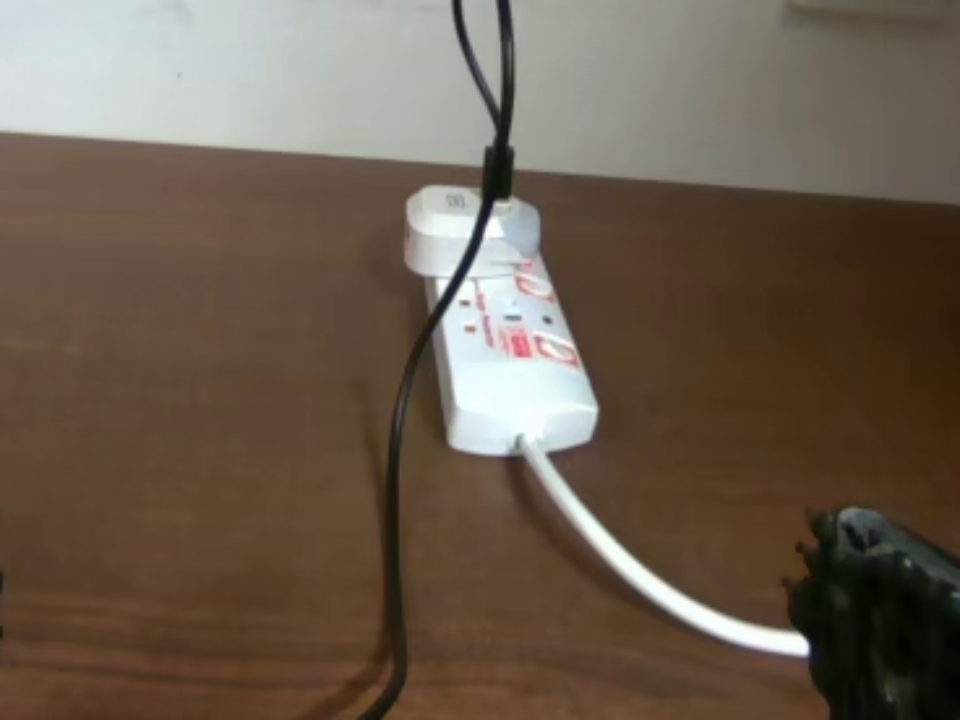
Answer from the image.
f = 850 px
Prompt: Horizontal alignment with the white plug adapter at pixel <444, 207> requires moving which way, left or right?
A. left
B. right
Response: B

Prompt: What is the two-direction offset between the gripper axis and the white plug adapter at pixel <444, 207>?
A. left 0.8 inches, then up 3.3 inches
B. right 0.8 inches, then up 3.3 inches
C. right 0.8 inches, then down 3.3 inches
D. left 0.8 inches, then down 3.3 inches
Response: C

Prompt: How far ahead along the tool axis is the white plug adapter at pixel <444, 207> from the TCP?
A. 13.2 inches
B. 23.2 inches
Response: A

